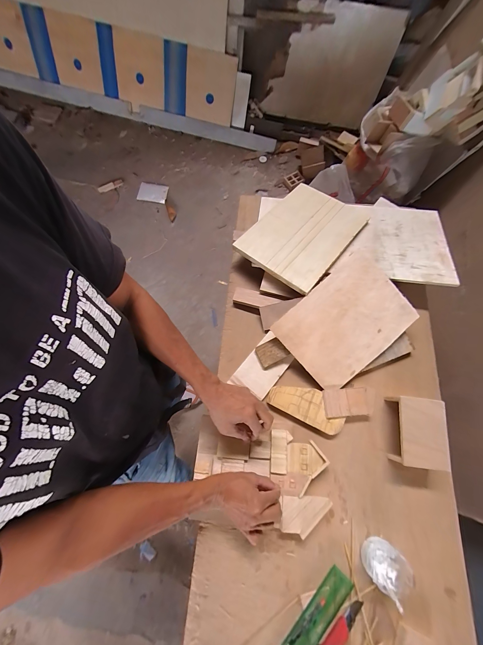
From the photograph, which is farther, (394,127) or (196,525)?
(196,525)

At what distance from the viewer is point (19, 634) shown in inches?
38.31

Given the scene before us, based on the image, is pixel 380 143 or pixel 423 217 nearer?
pixel 423 217

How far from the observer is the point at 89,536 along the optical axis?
29.6 cm

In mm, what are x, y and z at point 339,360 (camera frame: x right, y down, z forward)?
(226, 88, 553)

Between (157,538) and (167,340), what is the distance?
1.230 m

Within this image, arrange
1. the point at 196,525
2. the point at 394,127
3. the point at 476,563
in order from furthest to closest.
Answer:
the point at 196,525, the point at 394,127, the point at 476,563

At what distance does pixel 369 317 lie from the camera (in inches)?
21.97

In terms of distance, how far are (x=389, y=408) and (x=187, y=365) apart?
0.467 meters

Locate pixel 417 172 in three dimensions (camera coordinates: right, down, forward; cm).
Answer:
(76.6, -65.2, 104.1)

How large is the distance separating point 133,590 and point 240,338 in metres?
1.258

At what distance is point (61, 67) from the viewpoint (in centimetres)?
161.1

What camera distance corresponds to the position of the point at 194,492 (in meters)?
0.406

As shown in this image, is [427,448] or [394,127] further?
[394,127]

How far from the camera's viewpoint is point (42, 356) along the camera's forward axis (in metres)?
0.211

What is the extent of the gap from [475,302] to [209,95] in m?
1.886

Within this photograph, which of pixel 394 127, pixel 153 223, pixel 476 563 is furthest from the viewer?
pixel 153 223

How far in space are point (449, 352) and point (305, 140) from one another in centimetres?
163.7

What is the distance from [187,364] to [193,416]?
95.2 centimetres

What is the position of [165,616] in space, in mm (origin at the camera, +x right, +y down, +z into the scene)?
(-312, 1200, 978)

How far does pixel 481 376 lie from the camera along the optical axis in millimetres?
670

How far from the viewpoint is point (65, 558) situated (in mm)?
270

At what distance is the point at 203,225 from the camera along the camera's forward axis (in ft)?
5.213
